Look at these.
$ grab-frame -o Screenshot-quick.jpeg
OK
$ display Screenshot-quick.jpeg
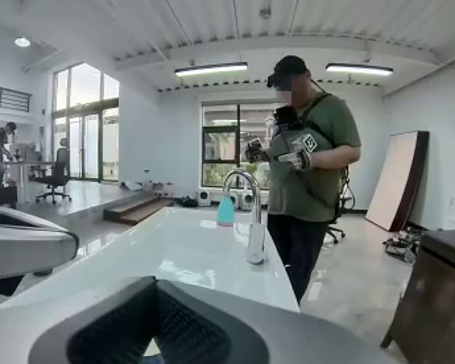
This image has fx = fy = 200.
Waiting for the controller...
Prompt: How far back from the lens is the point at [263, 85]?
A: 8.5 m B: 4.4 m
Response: B: 4.4 m

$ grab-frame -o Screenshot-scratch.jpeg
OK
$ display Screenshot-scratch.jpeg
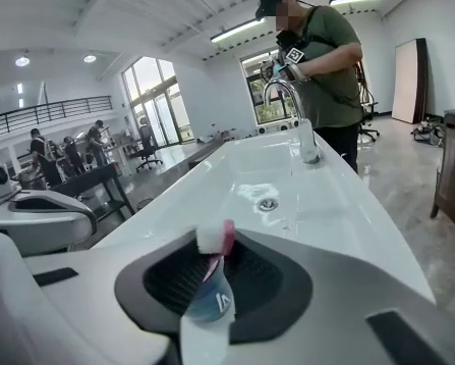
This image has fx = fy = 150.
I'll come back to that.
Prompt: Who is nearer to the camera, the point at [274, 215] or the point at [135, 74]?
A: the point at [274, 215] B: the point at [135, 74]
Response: A: the point at [274, 215]

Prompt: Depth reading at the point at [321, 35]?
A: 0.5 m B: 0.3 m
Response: A: 0.5 m

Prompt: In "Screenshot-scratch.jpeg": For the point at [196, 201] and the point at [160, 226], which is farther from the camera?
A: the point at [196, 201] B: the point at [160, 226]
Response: A: the point at [196, 201]

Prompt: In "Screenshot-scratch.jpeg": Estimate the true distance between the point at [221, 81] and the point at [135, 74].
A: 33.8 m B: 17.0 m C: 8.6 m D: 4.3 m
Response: D: 4.3 m

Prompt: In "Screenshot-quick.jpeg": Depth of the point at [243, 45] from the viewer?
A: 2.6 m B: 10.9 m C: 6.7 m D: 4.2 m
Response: A: 2.6 m

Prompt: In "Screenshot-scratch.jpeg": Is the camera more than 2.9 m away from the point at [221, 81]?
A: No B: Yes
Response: B: Yes

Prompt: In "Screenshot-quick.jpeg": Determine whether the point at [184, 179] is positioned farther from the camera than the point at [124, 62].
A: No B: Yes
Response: B: Yes

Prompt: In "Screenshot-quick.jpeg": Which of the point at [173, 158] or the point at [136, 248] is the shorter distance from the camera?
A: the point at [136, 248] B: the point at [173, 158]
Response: A: the point at [136, 248]

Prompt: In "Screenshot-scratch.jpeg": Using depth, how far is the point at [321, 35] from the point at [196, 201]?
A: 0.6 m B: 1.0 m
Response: B: 1.0 m

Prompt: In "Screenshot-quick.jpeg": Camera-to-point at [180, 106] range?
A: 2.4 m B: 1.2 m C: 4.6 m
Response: C: 4.6 m

